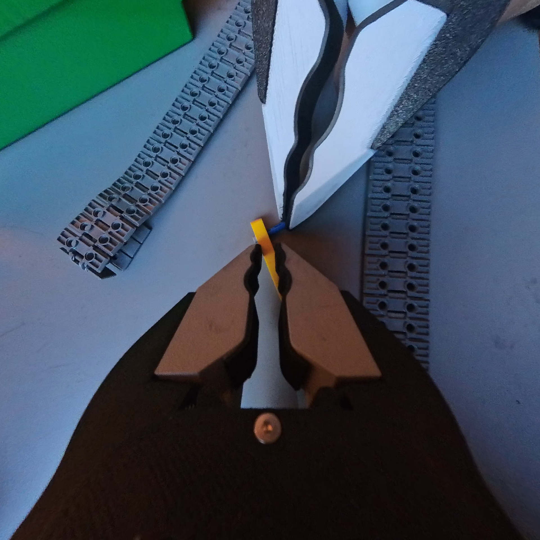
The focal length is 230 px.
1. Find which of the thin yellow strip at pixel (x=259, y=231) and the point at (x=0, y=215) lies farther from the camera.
the point at (x=0, y=215)
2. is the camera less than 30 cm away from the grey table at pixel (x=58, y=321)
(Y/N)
Y
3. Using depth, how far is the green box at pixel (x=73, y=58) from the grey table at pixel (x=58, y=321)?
17.8 cm
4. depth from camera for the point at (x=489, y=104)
14.8 cm
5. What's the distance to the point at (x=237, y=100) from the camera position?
16.6 cm
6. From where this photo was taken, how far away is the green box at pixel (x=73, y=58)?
14.9 cm
